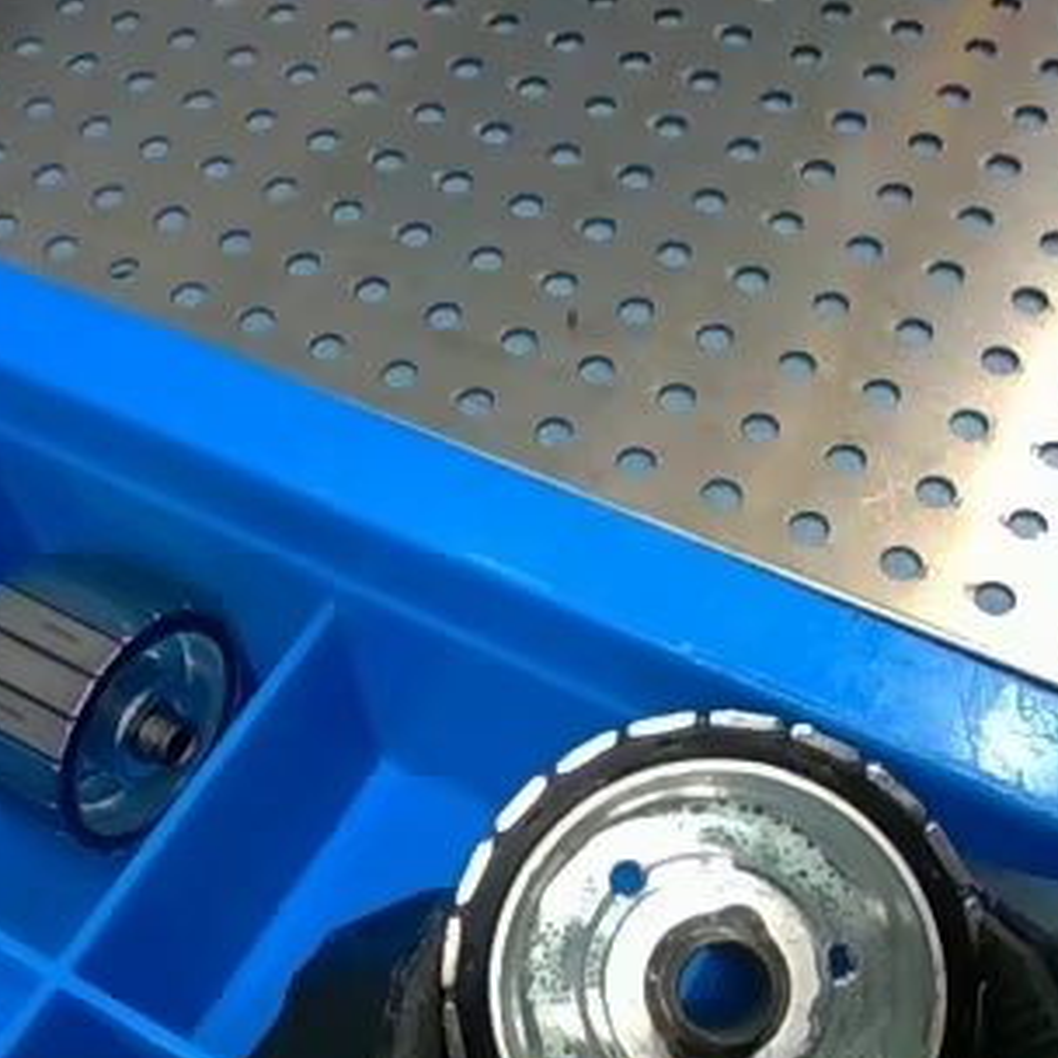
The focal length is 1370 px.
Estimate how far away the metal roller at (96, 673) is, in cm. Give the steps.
Real span ≈ 3.3 cm
Edge pixels: (24, 798), (155, 573)
Span in the image = √((155 - 24)² + (798 - 573)²) = 260 px
Depth = focal length × real span / span in the image = 1370 × 3.3 / 260 = 17.4 cm
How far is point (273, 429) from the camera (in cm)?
15.4
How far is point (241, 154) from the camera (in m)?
0.31
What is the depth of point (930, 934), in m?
0.10
